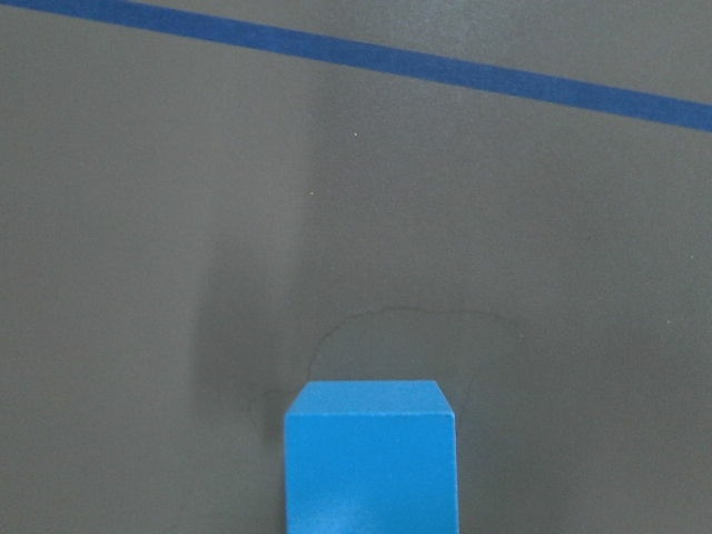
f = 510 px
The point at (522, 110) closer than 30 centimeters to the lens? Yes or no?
Yes.

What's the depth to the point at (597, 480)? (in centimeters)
Around 19.7 centimeters.

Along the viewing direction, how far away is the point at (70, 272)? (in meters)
Around 0.206 meters.

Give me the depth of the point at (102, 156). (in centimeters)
Around 20.6 centimeters.

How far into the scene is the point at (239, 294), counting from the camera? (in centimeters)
Around 20.4 centimeters.

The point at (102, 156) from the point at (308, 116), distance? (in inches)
Around 3.3 inches.

